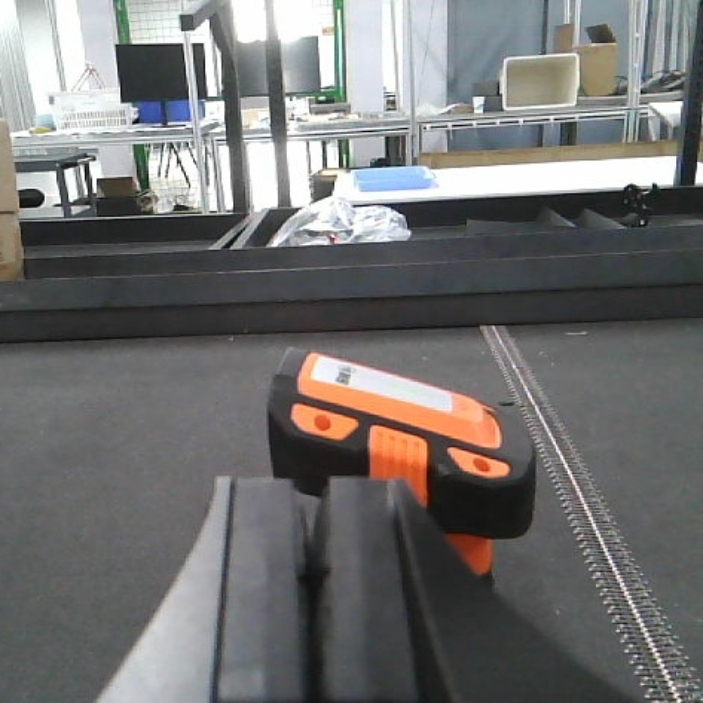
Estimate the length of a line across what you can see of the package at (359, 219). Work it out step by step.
True size ≈ 26.9 cm
Opposite edges: (285, 223), (405, 217)
Size in pixels = √((405 − 285)² + (223 − 217)²) = 120 px
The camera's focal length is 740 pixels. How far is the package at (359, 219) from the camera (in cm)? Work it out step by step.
Distance = focal length × true size ÷ size in pixels = 740 × 26.9 ÷ 120 = 165.9 cm
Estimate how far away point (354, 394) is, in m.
0.274
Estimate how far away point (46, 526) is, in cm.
53.0
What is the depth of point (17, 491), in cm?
58.0
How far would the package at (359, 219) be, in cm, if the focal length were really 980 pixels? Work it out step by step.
Distance = focal length × true size ÷ size in pixels = 980 × 26.9 ÷ 120 = 219.7 cm
